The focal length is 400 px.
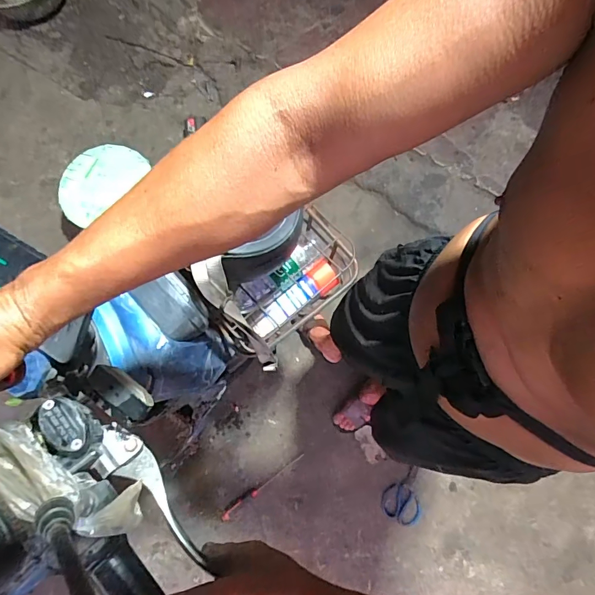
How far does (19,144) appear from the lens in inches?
57.01

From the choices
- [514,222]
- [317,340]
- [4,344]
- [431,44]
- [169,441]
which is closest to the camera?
[431,44]

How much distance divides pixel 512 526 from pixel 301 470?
2.217 feet

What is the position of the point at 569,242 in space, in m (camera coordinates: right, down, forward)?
(0.166, -0.034, 0.243)

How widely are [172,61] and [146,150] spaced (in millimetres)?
371

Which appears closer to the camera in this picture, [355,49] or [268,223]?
[355,49]

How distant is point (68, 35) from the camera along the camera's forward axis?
1.542 metres

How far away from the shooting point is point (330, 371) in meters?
1.279

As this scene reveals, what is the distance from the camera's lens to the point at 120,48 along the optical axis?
4.955ft

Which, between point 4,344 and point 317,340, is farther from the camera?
point 317,340

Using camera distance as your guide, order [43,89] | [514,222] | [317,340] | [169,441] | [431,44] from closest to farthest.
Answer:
[431,44], [514,222], [169,441], [317,340], [43,89]

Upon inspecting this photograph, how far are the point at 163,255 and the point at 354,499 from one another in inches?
48.39

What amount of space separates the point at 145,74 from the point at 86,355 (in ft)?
4.678

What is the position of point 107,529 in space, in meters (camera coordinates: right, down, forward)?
(-0.128, 0.156, 0.267)

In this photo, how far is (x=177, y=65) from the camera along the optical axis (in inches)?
60.06

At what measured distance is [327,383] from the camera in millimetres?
1280

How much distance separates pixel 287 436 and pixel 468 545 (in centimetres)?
64.3

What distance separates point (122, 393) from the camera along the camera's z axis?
40.6cm

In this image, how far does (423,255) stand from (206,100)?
49.68 inches

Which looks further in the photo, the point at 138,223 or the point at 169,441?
the point at 169,441

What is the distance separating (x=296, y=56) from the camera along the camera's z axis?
5.039 ft

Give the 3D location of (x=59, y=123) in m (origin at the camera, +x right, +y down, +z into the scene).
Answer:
(-0.865, -0.633, 1.443)

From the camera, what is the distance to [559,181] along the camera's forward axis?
0.235 m
